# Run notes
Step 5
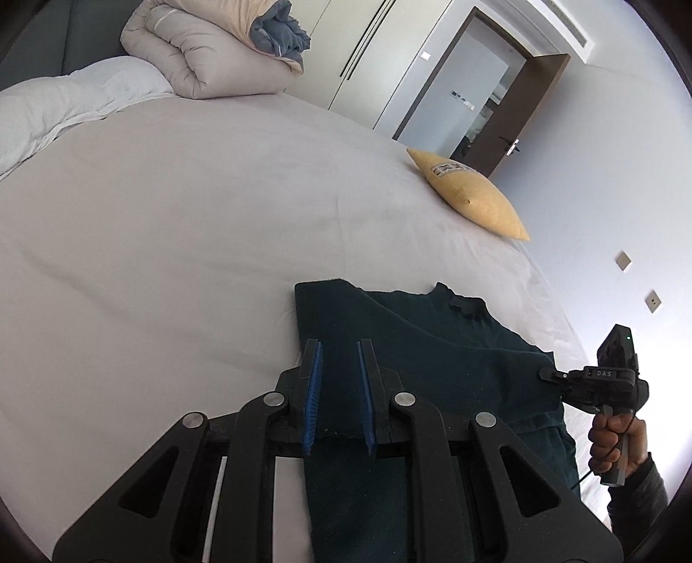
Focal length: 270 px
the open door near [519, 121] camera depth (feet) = 6.3
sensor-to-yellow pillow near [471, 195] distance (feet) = 2.6
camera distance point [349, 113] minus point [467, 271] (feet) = 4.2
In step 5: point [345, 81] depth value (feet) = 5.4
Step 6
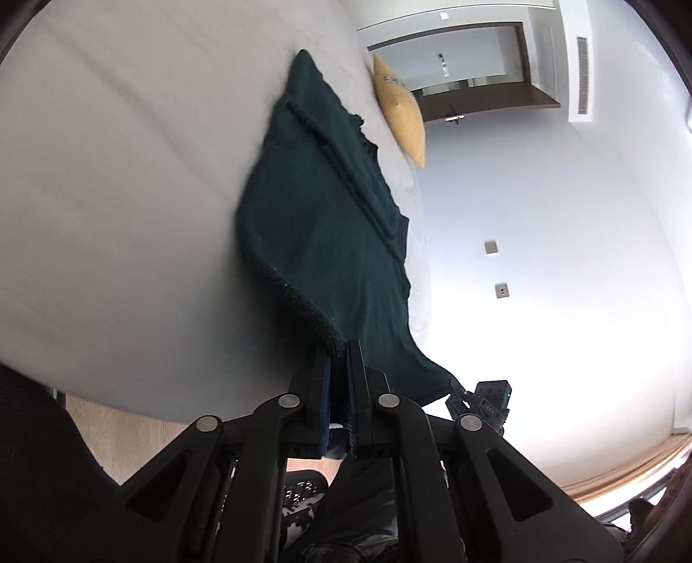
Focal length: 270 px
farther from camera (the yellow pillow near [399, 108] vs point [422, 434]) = yellow pillow near [399, 108]
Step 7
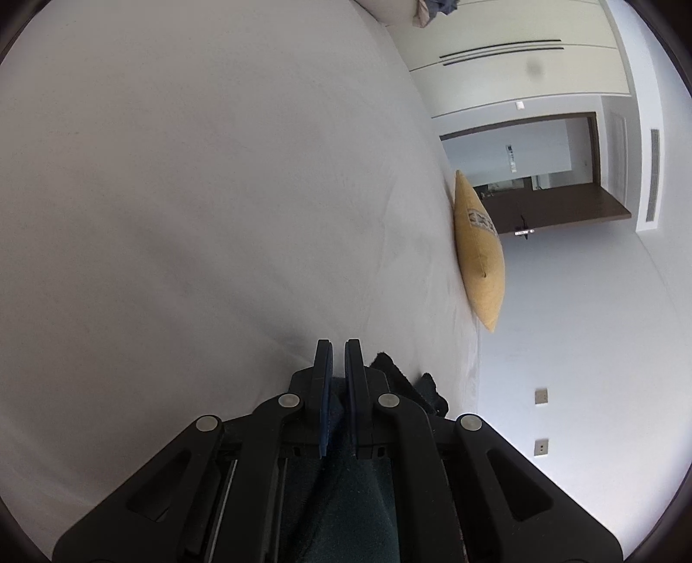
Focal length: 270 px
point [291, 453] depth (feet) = 0.2
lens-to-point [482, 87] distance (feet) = 4.2
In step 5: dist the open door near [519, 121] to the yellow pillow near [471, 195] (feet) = 7.5
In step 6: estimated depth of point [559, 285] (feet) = 5.5
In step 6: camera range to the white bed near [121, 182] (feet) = 0.3
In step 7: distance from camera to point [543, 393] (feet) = 4.7
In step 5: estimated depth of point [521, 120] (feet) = 6.2
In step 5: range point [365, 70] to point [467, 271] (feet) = 6.3
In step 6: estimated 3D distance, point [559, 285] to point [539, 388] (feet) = 2.9
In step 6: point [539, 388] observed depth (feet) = 5.3
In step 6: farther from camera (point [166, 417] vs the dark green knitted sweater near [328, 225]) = dark green knitted sweater near [328, 225]
